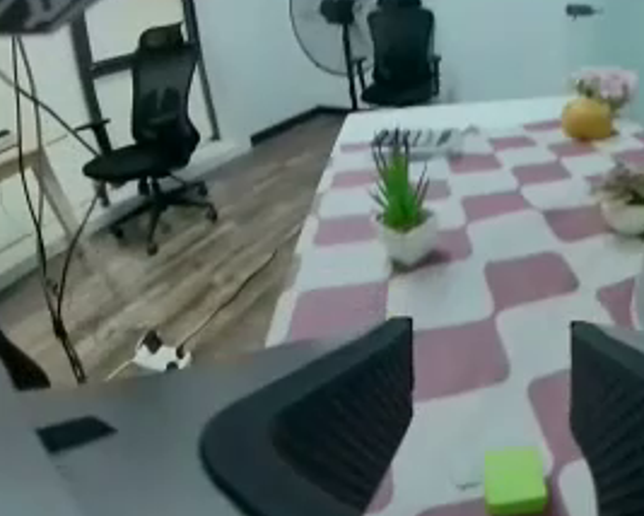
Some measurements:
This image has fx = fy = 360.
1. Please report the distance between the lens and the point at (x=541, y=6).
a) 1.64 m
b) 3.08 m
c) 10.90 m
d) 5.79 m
a
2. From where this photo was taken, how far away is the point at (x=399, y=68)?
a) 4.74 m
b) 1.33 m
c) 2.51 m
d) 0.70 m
c
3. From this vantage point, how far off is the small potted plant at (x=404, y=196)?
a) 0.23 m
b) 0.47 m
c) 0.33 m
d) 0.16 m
c
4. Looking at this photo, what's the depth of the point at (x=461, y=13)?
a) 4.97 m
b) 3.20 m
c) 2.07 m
c
